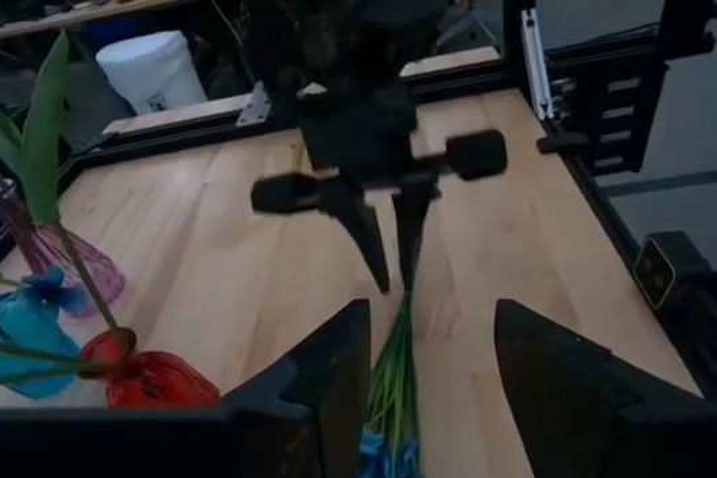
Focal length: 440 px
The horizontal and vertical correction to target the red vase at <152, 381> is 6.9 inches left and 5.2 inches down.
With respect to the fingers, the broad leaf at <45, 123> is located on the left.
The planar move that aligns the end effector with the teal vase at <23, 325> is 12.9 inches left and 5.2 inches down.
Compared with the fingertips, the stem at <57, 224> sits off to the side by 8.0 inches left.
Along where the gripper points, the separation between its tips and the teal vase at <23, 325> is 8.8 inches.
